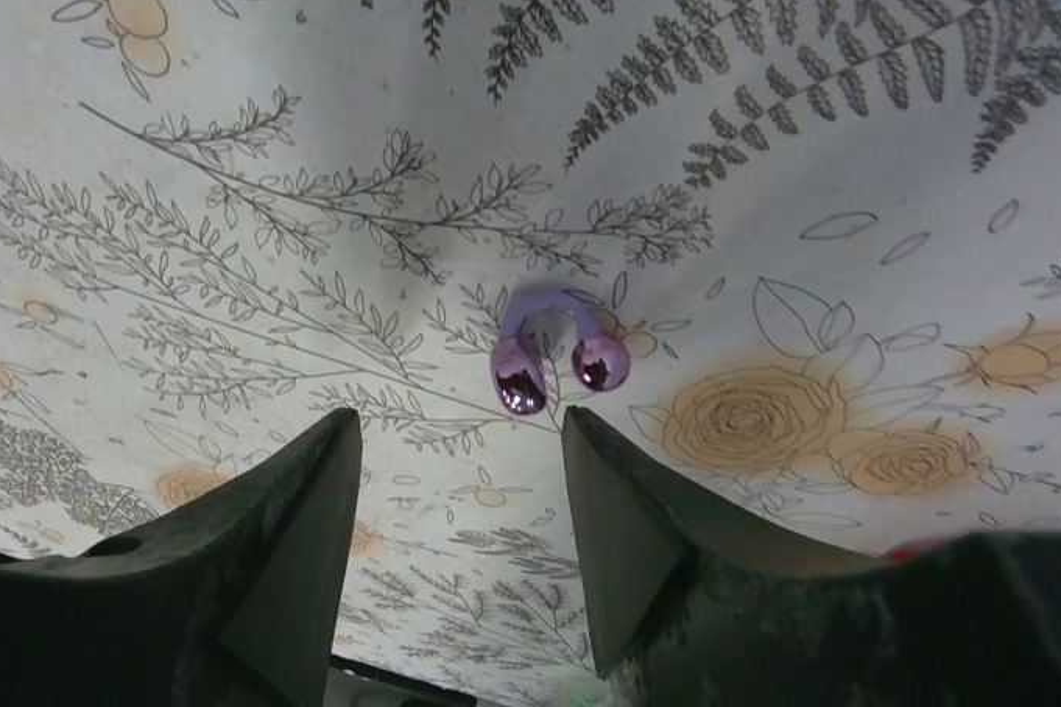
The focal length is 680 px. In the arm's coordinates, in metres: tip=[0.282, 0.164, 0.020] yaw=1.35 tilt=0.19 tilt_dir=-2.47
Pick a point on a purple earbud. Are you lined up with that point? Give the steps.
Purple earbud: at (602, 363)
Going straight down, the gripper lands at: (472, 365)
Error right in the image ≈ 0.030 m
Error up in the image ≈ 0.014 m
Image right, in the arm's axes = (cos(yaw), sin(yaw)) = (cos(1.35), sin(1.35)) = (0.219, 0.976)
Image up, in the arm's axes = (-sin(yaw), cos(yaw)) = (-0.976, 0.219)
Move = error right × image right + error up × image up = 0.030 × (0.219, 0.976) + 0.014 × (-0.976, 0.219) = (-0.007, 0.032) m
Goal = tip + move = (0.282, 0.164) + (-0.007, 0.032) = (0.275, 0.196) m
Length of the move = √((-0.007)² + 0.032²) = 0.033 m
Lined up (within 0.02 m)? 0.033 ≥ 0.02, so no
